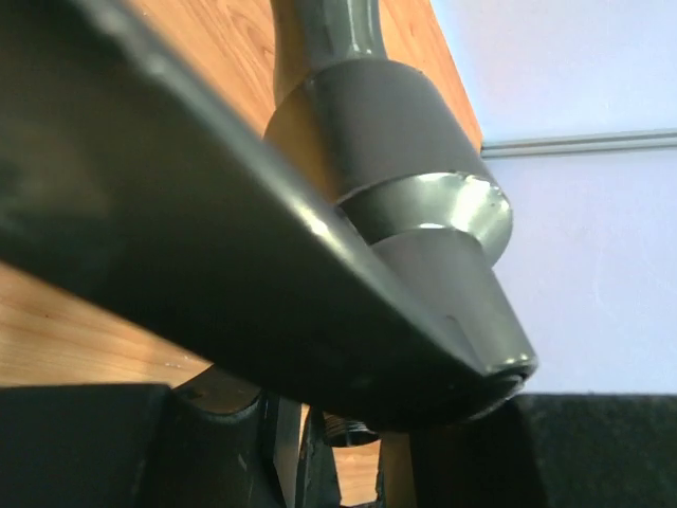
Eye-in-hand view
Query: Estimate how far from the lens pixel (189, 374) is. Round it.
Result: 32 cm
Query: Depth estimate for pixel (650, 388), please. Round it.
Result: 75 cm
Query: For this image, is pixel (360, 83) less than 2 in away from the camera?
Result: No
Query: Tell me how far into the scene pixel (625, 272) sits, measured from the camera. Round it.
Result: 82 cm
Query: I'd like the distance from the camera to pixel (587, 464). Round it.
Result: 3 cm
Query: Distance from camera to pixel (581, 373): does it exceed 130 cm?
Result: No
